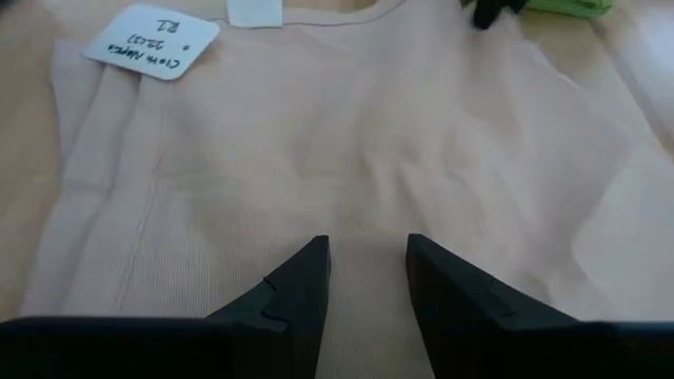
<question>In the wrist view, how should the gripper be shifted to sit in line with the white paper tag at (x=153, y=41)?</question>
<answer>4 inches to the left and 3 inches up</answer>
<question>What forward distance along the tool axis separates the fingertips from the cloth at (x=377, y=124)?</question>
<answer>2 inches</answer>
<question>In the approach direction, what's the distance between the fingertips and the white paper tag at (x=153, y=41)?</question>
<answer>3 inches</answer>
